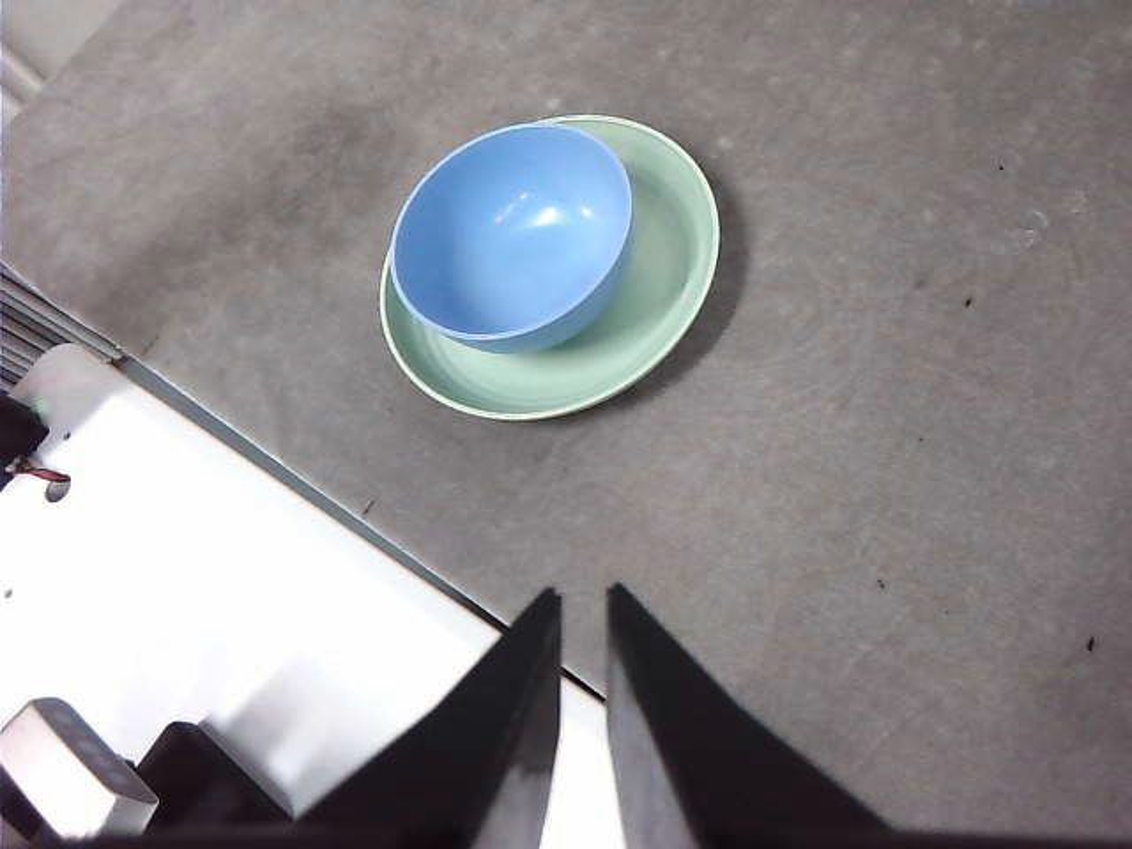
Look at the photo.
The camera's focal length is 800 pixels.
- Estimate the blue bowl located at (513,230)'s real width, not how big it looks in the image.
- around 4.8 inches
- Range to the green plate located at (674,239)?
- around 17.4 inches
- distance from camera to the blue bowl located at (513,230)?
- around 18.5 inches
